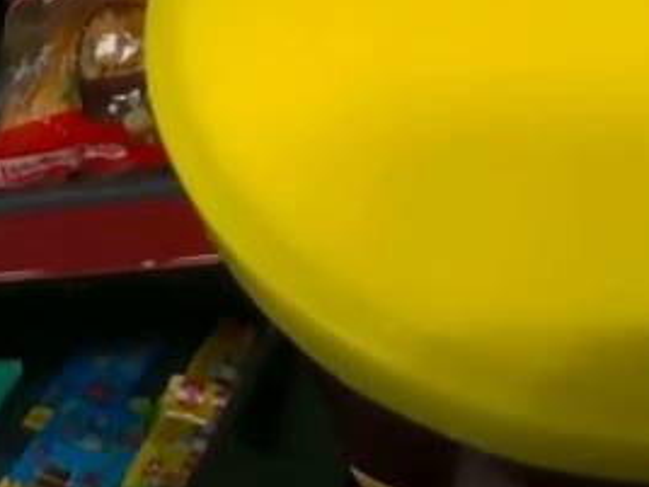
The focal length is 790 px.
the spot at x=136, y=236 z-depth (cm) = 47.3
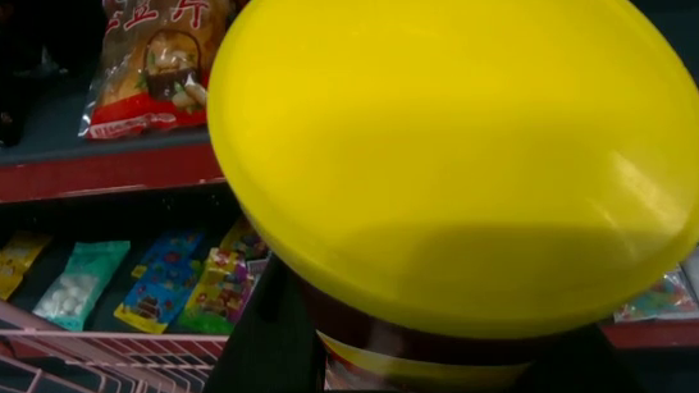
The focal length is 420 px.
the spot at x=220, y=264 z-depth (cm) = 80.7
